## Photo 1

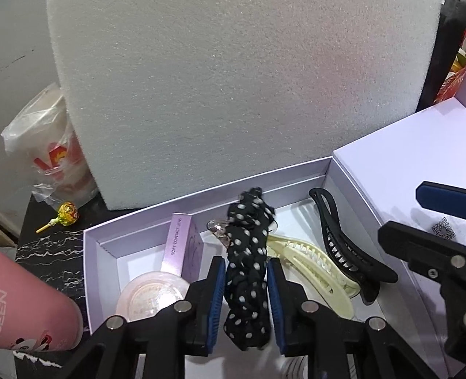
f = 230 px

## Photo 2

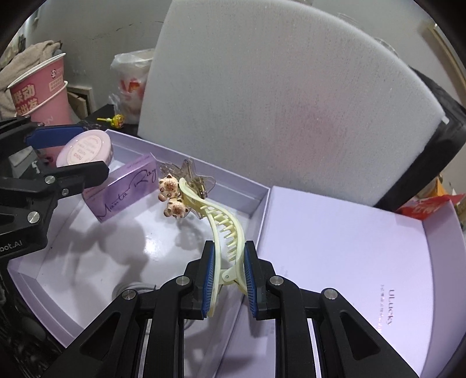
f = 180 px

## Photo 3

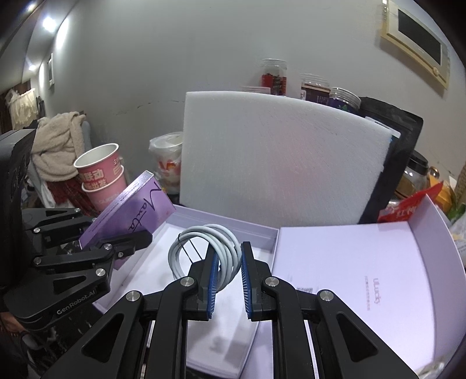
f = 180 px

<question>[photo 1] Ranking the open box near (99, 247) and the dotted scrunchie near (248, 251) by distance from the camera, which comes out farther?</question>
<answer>the open box</answer>
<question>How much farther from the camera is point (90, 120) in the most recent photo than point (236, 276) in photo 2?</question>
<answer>0.693 m</answer>
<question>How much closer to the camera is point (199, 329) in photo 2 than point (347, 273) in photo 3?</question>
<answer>0.028 m</answer>
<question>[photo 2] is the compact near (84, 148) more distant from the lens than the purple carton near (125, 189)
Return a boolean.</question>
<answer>false</answer>
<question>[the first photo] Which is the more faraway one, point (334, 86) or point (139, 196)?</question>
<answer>point (139, 196)</answer>
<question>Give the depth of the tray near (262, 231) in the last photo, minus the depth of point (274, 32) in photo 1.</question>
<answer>0.151 m</answer>
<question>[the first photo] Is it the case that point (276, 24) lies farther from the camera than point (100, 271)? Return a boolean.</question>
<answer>false</answer>
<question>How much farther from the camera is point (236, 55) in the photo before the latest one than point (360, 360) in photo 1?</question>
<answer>0.086 m</answer>
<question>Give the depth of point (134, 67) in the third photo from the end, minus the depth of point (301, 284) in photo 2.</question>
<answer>0.021 m</answer>
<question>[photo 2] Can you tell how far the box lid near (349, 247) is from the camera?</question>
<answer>~0.127 m</answer>
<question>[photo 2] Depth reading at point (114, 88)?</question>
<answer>~0.224 m</answer>
